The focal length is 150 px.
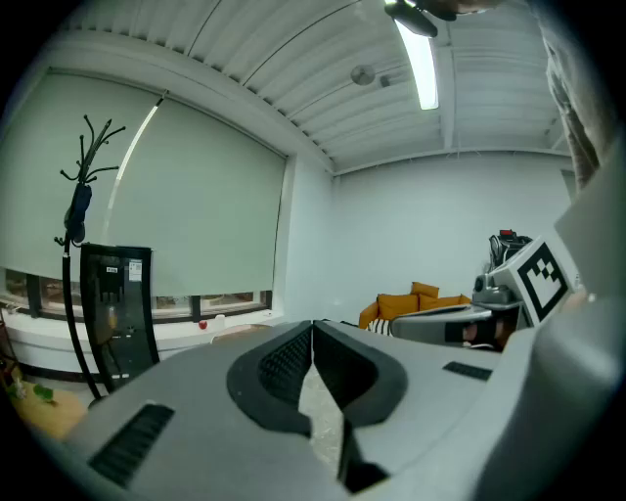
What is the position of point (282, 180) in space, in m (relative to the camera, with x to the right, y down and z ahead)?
(-0.423, -0.962, 1.863)

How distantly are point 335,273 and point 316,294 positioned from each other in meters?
0.48

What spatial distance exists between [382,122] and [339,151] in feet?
2.62

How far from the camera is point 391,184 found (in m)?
1.97

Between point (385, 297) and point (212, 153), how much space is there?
262.4 centimetres

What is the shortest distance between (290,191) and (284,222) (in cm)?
41.3

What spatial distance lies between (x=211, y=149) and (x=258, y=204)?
0.78 m

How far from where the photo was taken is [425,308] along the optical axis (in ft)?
4.81

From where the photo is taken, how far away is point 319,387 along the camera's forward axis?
89.1 cm

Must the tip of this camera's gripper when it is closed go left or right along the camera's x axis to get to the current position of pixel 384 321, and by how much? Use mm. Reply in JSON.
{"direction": "right", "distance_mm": 856}

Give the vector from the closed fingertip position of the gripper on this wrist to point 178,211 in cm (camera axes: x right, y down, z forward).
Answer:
(-116.6, -39.7, 88.0)

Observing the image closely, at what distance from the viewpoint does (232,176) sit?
1347 millimetres

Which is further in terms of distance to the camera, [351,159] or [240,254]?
[351,159]

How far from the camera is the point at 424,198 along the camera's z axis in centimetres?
169.6

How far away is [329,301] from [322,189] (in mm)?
1847

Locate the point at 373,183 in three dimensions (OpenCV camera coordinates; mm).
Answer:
(940, -1084, 2134)

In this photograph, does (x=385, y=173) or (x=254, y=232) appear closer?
(x=254, y=232)

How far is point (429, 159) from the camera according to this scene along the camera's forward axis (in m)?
1.63

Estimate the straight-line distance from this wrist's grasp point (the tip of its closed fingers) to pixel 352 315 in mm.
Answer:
2357

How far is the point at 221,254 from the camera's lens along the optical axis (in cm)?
131.5

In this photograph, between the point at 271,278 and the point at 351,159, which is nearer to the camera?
the point at 271,278

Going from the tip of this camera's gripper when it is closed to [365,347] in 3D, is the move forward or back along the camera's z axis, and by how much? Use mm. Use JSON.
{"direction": "back", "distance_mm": 46}

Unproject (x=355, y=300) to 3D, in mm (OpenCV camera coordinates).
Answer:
(644, 756, 2178)

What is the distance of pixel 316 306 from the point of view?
2.17 metres

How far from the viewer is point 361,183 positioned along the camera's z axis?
224.5 centimetres
